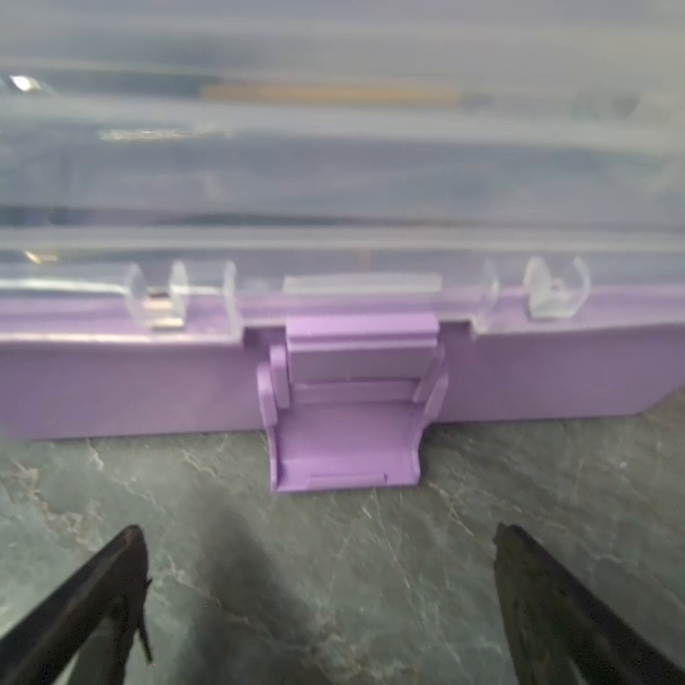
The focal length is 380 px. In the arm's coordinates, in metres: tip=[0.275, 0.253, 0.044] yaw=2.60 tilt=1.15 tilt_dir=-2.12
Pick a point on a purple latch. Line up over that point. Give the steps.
Purple latch: pixel (355, 377)
Going straight down, the gripper lands at: (317, 575)
Offset right in the picture ≈ 0.009 m
Offset up in the picture ≈ 0.030 m
Picture right, in the arm's axes = (cos(yaw), sin(yaw)) = (cos(2.60), sin(2.60)) = (-0.857, 0.516)
Picture up, in the arm's axes = (-sin(yaw), cos(yaw)) = (-0.516, -0.857)
Move = offset right * picture right + offset up * picture up = 0.009 * (-0.857, 0.516) + 0.030 * (-0.516, -0.857) = (-0.023, -0.021) m
New position = tip + move = (0.275, 0.253) + (-0.023, -0.021) = (0.252, 0.232) m
Distance to move = sqrt((-0.023)^2 + (-0.021)^2) = 0.031 m
Lined up before the move (within 0.02 m)? 0.031 >= 0.02, so no
